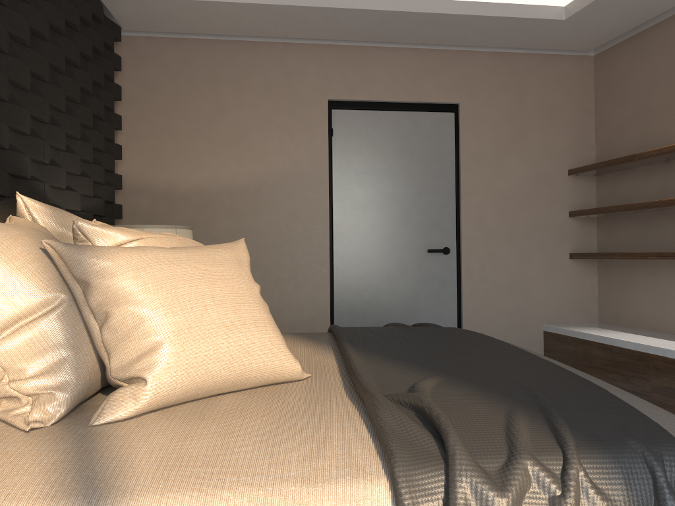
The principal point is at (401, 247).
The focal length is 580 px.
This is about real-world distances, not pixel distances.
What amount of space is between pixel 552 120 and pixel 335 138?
5.55ft

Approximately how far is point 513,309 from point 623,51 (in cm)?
208

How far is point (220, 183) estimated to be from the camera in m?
4.15

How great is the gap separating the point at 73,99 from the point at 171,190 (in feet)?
3.46

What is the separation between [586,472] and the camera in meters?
1.01

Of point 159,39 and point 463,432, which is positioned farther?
point 159,39

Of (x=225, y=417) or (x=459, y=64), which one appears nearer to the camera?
(x=225, y=417)

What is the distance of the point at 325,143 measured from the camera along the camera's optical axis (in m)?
4.27

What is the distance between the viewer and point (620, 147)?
4314mm

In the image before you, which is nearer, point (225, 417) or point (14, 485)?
point (14, 485)

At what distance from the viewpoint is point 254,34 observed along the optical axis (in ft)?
13.4

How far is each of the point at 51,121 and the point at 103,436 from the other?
236 cm

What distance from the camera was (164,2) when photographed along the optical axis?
11.6ft

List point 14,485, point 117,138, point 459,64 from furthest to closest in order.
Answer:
1. point 459,64
2. point 117,138
3. point 14,485

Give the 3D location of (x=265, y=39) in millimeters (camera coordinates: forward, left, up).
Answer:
(4213, 981, 1512)

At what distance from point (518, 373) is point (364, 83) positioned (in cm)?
327

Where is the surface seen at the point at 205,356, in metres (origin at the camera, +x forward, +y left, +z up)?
(1.25, 0.42, -0.24)

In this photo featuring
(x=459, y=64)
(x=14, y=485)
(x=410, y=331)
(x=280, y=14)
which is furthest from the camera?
(x=459, y=64)

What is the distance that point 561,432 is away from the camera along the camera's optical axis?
42.5 inches

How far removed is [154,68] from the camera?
4092 millimetres

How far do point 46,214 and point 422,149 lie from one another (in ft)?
10.0

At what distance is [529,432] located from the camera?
1102mm

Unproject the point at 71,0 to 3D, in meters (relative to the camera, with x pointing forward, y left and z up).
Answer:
(3.16, 1.79, 1.34)
